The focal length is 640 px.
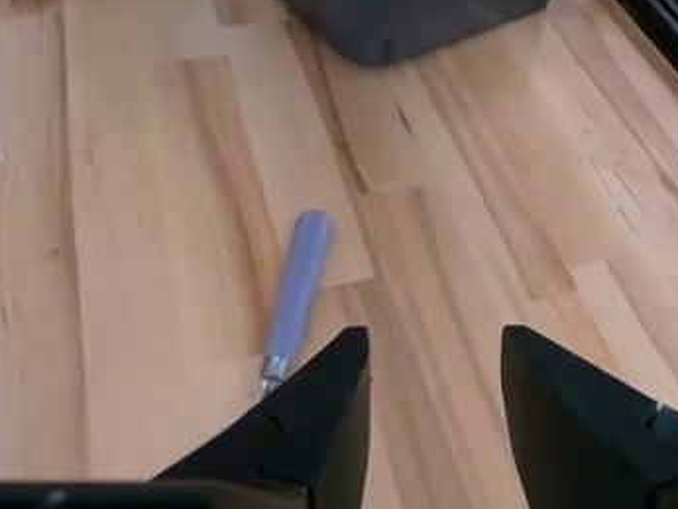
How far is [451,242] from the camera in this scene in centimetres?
32.5

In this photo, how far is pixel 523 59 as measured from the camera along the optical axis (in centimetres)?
41.4

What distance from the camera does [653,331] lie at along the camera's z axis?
0.301 metres

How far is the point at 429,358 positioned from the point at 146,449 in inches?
4.87

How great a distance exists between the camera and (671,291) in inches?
12.38

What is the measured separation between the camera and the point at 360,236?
32.3 centimetres

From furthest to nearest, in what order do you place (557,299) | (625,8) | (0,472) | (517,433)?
1. (625,8)
2. (557,299)
3. (0,472)
4. (517,433)

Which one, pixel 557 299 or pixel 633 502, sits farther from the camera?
pixel 557 299

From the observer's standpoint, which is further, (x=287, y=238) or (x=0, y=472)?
(x=287, y=238)

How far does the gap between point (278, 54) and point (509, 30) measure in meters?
0.162

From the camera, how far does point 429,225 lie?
12.99 inches

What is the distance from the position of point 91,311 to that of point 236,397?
0.078 meters

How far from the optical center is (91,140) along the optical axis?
13.79 inches

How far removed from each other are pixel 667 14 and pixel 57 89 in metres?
0.400

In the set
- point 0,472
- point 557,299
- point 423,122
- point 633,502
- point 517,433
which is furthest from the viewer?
point 423,122

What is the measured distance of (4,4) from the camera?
1.350ft

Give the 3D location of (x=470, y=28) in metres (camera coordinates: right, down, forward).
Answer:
(0.088, -0.151, 0.415)

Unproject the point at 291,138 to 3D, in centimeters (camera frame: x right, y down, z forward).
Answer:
(-2.6, -6.5, 36.0)

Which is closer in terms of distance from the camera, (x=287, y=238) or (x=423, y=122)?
(x=287, y=238)

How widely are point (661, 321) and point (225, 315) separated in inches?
8.31

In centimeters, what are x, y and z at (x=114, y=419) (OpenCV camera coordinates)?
(-9.0, 6.6, 26.5)

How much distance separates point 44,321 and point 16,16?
0.223 metres

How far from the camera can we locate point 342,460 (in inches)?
2.92
